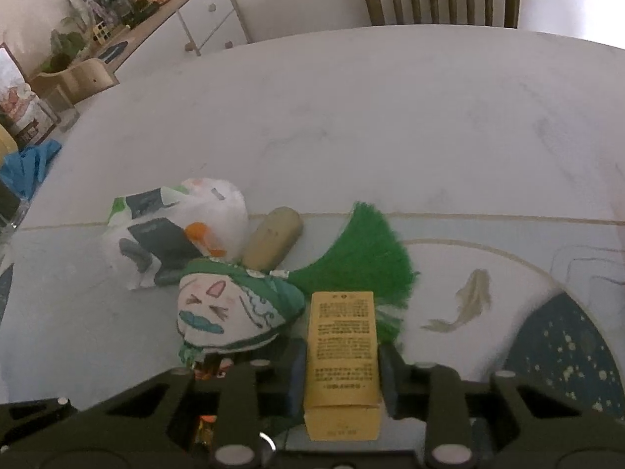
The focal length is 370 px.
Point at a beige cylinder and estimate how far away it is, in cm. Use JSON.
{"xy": [274, 237], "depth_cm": 24.5}
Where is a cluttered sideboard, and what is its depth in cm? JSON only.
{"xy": [155, 19], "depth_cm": 65.6}
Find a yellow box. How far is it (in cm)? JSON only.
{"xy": [342, 346], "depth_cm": 13.8}
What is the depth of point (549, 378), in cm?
17.6
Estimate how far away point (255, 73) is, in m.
0.397
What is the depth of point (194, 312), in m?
0.189
